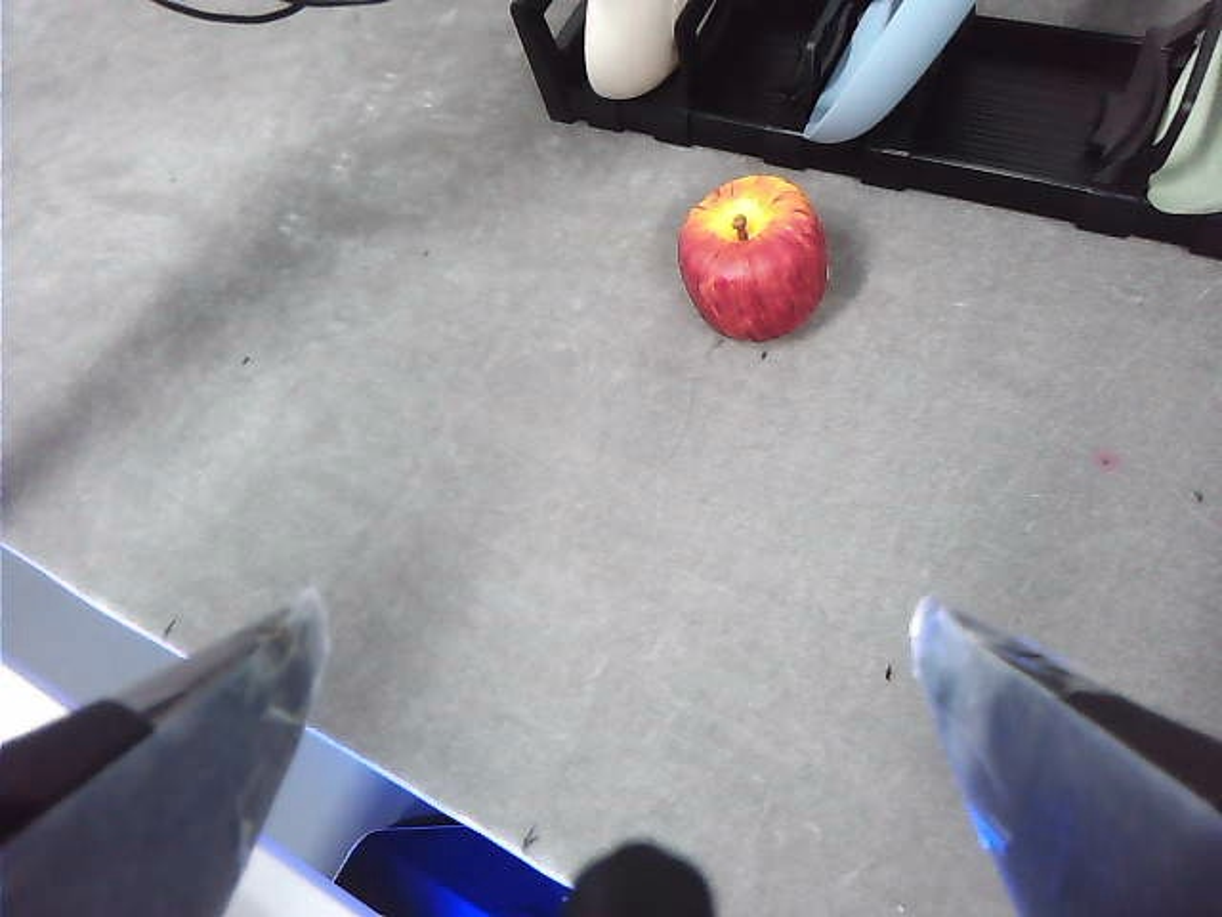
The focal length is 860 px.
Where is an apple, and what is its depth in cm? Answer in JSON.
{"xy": [755, 256], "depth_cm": 38.2}
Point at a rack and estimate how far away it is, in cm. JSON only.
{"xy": [993, 113], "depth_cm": 45.8}
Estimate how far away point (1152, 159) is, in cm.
39.7
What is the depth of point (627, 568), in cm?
39.8
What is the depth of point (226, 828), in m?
0.10
